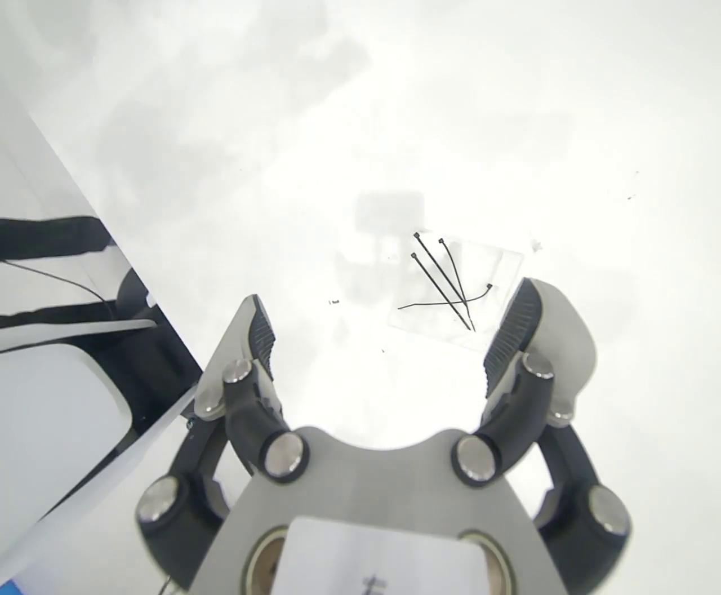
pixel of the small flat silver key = not found
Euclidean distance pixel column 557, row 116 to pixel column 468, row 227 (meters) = 0.11
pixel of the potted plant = no potted plant in view
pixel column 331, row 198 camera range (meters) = 0.25
